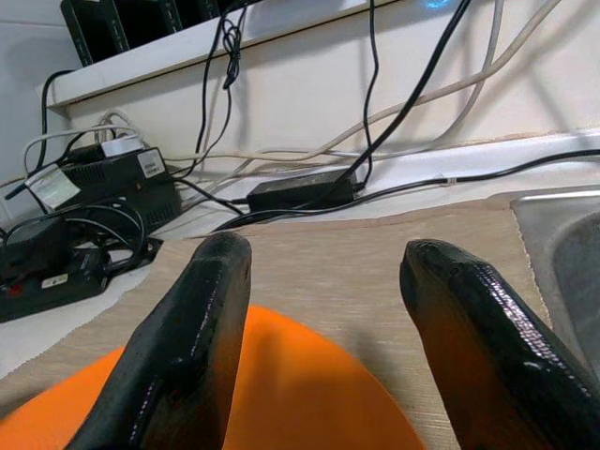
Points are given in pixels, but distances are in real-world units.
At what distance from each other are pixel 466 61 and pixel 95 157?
487 millimetres

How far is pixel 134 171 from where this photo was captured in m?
0.519

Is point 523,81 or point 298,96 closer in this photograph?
point 523,81

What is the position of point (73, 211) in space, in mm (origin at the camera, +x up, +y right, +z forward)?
(9, -263, 428)

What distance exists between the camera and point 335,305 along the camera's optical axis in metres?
0.259

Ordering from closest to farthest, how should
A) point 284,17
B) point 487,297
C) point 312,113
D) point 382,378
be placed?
point 487,297
point 382,378
point 284,17
point 312,113

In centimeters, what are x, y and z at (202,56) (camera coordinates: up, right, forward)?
(21.4, -13.0, 49.0)

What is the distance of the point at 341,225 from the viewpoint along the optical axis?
1.263 feet

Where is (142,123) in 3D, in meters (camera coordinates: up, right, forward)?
(0.155, -0.256, 0.600)

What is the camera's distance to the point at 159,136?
0.595 meters

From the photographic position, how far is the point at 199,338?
2.39 inches

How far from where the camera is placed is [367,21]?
415mm

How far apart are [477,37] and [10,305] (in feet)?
1.774

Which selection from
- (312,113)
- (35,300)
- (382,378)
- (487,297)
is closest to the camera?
(487,297)

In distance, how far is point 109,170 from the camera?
1.660 feet

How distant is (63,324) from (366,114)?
367 millimetres

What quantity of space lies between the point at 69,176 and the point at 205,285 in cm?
54.2

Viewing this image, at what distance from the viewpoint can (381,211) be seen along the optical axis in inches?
16.13

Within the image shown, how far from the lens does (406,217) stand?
1.184 feet

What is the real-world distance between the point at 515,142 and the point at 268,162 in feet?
0.999

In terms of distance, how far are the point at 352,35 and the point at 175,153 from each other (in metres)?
0.325

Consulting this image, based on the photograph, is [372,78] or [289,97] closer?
[372,78]
